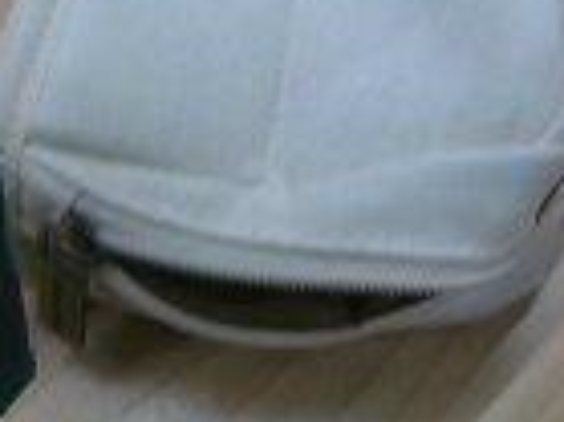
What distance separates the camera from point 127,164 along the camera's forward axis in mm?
144

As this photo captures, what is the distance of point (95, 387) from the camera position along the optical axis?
16.5cm

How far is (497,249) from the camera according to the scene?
131 millimetres

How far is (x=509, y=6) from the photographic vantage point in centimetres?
14.3

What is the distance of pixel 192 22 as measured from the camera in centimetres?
15.3

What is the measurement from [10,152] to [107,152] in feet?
0.052

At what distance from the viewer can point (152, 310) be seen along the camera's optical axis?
0.145 m

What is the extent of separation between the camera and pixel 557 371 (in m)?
0.162

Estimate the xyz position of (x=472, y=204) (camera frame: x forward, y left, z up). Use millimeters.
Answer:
(130, -29, 1)

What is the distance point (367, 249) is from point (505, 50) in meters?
0.040

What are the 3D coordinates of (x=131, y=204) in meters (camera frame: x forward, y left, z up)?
(0.140, 0.022, 0.001)

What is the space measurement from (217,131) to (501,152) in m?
0.045

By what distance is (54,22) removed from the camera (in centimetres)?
15.7

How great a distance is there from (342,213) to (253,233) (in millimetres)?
14

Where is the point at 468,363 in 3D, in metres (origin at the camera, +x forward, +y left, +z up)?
(0.164, -0.035, -0.029)

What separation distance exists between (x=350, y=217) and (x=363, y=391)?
4.4 cm

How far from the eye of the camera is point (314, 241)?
133 mm
